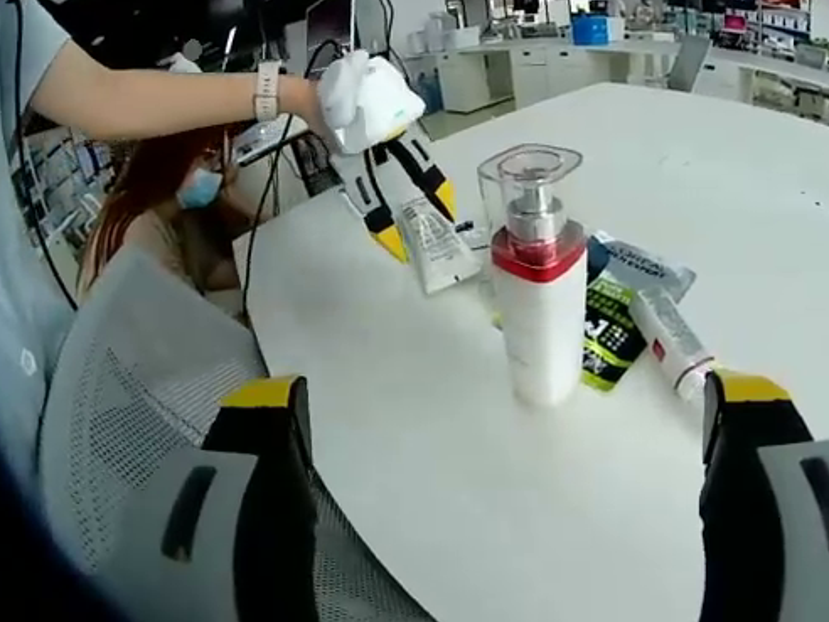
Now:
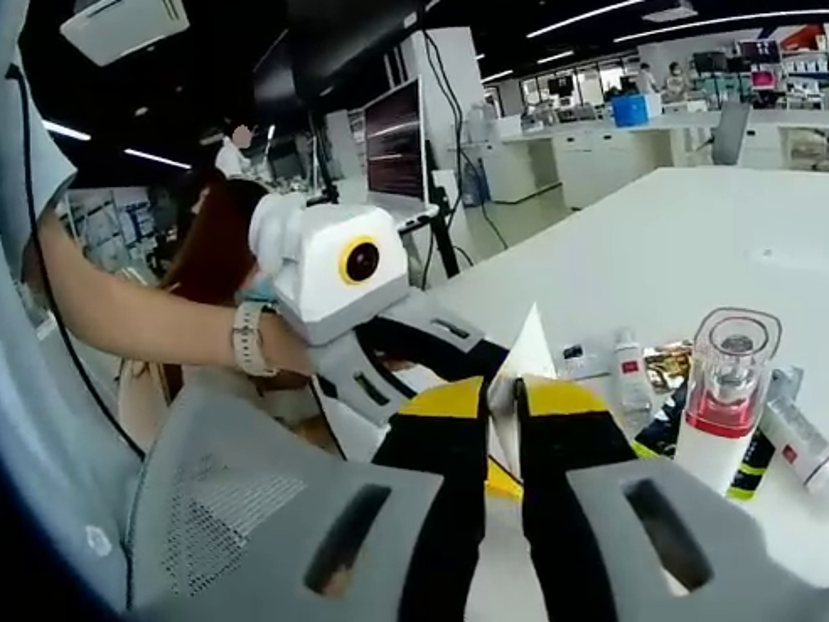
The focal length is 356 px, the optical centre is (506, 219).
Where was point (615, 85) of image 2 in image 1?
[584, 7]
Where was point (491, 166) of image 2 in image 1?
[446, 75]
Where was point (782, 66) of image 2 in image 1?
[759, 16]
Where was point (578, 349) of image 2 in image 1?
[470, 224]
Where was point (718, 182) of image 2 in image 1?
[655, 100]
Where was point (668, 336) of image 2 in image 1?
hidden
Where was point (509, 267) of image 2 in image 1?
hidden
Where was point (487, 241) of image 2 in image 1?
hidden
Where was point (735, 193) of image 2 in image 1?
[670, 110]
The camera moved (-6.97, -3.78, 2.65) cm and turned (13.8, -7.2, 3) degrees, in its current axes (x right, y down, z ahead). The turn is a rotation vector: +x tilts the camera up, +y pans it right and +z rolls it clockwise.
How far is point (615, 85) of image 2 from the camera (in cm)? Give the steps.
In image 1: (584, 7)
Lens distortion: too large to triangulate
Estimated depth: about 512.1 cm
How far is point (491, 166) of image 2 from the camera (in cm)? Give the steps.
In image 1: (446, 75)
Lens distortion: too large to triangulate
Estimated depth: about 396.9 cm
